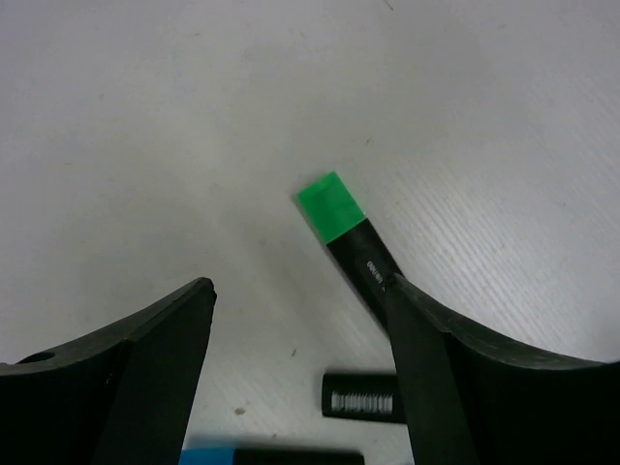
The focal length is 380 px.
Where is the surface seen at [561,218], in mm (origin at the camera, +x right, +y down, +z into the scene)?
(137, -9, 209)

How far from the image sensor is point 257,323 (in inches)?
8.63

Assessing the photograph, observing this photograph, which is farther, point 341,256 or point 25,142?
point 25,142

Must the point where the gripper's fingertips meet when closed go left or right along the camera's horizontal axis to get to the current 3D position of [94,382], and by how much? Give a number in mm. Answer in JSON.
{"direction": "left", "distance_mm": 34}

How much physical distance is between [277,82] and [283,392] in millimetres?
178

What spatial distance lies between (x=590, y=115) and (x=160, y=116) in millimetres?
243

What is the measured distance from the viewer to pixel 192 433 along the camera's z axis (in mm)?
221

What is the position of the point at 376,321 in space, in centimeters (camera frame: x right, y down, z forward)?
(3.6, 4.8, 21.5)

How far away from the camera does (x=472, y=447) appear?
70 millimetres

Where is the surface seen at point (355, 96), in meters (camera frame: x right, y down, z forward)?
(0.024, -0.079, 0.217)

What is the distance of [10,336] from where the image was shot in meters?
0.229

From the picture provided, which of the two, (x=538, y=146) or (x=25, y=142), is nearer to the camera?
(x=538, y=146)

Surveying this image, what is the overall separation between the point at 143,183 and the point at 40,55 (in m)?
0.103

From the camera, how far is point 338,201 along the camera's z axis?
204 mm

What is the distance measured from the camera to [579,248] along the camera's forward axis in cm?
20.8

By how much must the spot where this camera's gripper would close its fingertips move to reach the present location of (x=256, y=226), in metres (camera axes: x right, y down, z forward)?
(-0.027, -0.024, 0.071)

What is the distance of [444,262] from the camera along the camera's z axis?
21.3cm

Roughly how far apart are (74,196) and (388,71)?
7.84 inches

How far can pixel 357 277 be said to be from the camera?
7.99 inches

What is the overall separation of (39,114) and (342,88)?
7.23 inches

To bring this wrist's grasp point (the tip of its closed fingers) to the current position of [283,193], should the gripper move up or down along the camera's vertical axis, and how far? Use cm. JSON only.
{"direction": "up", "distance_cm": 4.3}

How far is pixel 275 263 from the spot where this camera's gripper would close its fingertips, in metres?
0.071

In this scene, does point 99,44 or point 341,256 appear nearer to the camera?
point 341,256

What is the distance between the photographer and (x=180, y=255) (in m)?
0.223

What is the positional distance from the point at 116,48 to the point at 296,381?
22.3cm
